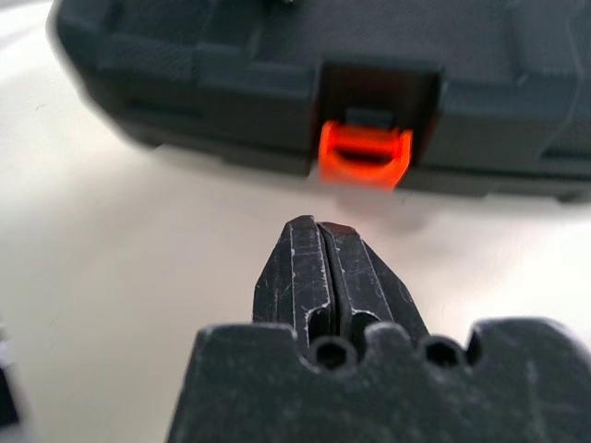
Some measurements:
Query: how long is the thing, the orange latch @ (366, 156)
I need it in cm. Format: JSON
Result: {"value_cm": 2.9}
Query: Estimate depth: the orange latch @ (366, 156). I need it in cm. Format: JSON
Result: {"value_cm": 12.0}
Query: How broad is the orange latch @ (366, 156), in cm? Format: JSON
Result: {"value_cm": 1.8}
